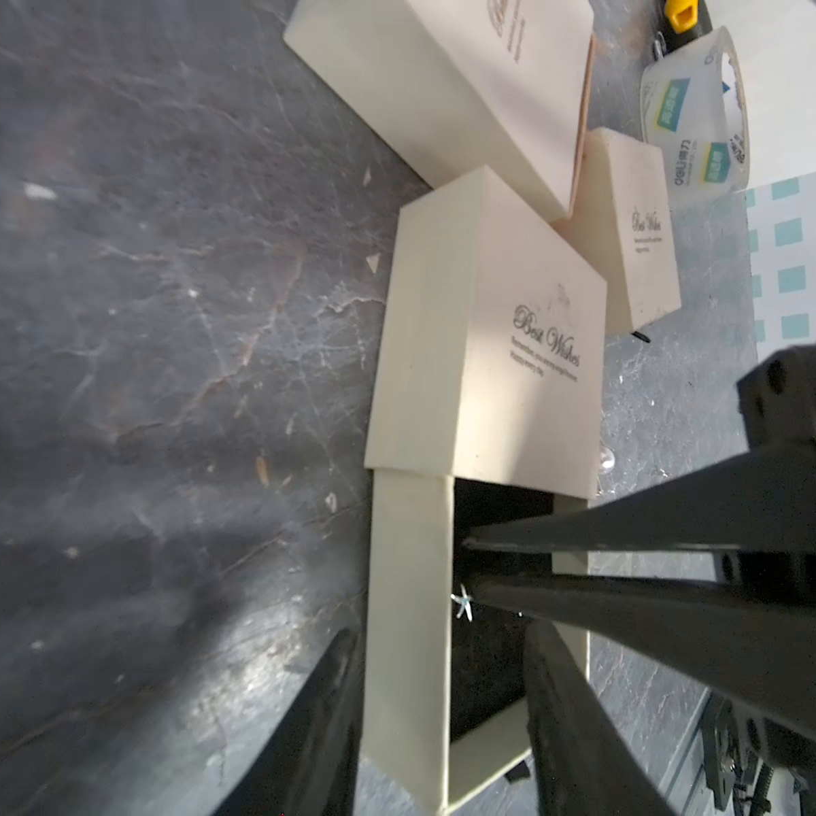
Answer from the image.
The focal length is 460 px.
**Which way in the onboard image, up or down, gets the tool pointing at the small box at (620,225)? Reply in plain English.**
Nudge it up.

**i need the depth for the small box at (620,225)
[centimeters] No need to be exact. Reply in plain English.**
That's 19 cm.

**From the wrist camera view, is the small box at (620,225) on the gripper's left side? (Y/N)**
N

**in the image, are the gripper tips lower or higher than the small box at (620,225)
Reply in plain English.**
The gripper tips are lower in the image.

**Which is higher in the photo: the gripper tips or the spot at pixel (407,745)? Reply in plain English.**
The gripper tips are higher in the photo.

